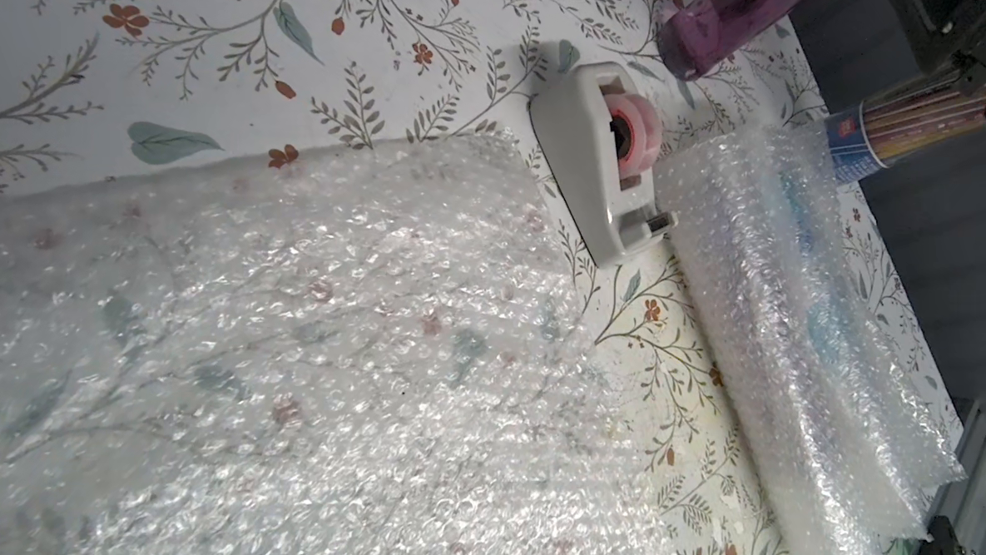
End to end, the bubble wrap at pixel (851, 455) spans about 28.5 cm.
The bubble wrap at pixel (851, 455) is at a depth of 38.8 cm.
